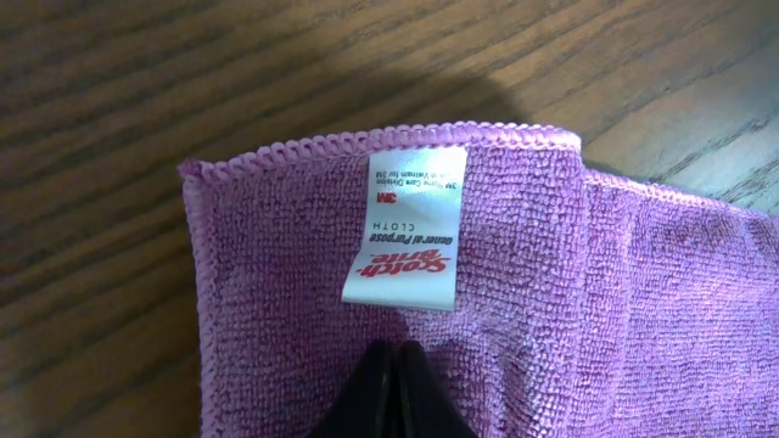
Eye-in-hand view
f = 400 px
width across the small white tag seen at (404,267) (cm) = 2.2
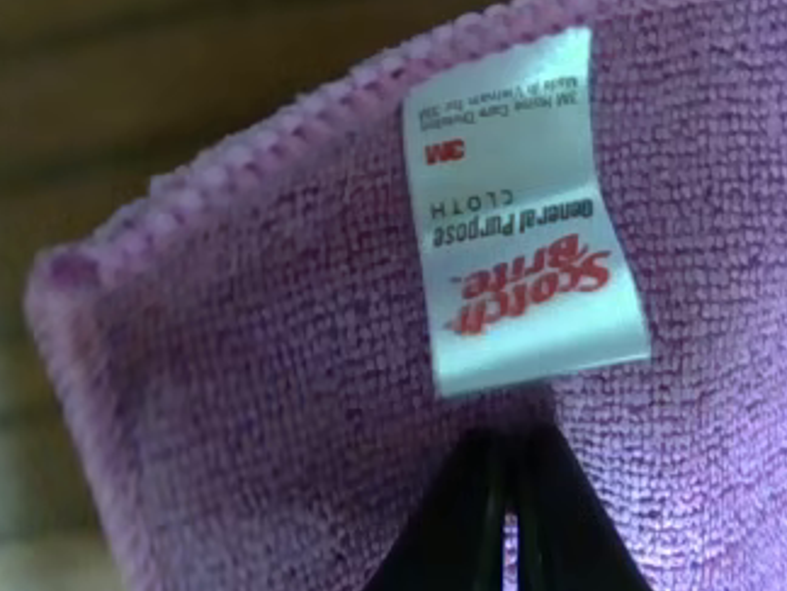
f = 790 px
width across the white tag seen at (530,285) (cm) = 2.3
